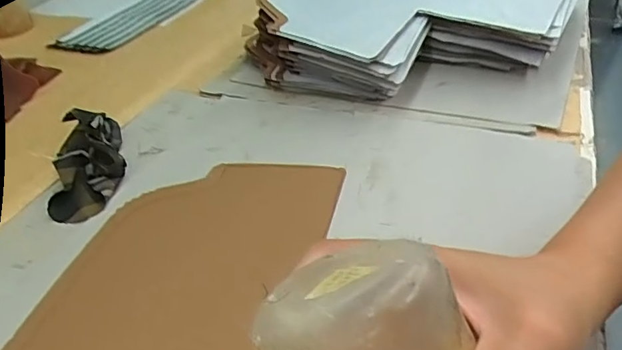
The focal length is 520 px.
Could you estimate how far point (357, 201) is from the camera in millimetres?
426

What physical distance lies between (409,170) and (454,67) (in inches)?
7.49

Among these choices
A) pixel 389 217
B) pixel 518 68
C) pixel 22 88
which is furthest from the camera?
pixel 22 88

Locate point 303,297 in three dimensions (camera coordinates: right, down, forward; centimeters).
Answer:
(-0.3, 4.1, 17.4)

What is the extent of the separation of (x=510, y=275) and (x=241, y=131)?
1.189 feet

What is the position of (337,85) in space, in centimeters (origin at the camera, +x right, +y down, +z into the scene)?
(2.8, -9.4, 54.6)

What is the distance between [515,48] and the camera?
52.2 centimetres

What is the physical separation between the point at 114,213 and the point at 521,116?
43.4 centimetres

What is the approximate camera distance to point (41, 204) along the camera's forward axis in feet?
1.498

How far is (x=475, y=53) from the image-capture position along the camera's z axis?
55.7cm

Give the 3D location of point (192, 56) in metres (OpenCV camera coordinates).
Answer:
(-0.148, -0.148, 0.650)

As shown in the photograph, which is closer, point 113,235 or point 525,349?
point 525,349

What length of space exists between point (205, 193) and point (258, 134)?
0.092m

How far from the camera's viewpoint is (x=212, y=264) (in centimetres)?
40.6

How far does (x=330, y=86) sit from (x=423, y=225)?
0.214m

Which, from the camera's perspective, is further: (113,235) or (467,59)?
(467,59)

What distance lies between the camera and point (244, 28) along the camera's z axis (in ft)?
2.471

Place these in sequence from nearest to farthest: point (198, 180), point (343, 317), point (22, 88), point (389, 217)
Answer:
1. point (343, 317)
2. point (389, 217)
3. point (198, 180)
4. point (22, 88)

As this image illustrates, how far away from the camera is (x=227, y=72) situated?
632 mm

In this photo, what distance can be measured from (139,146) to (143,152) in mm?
14

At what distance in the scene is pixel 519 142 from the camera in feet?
1.520

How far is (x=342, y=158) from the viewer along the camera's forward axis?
467 mm

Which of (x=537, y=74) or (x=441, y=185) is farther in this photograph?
(x=537, y=74)
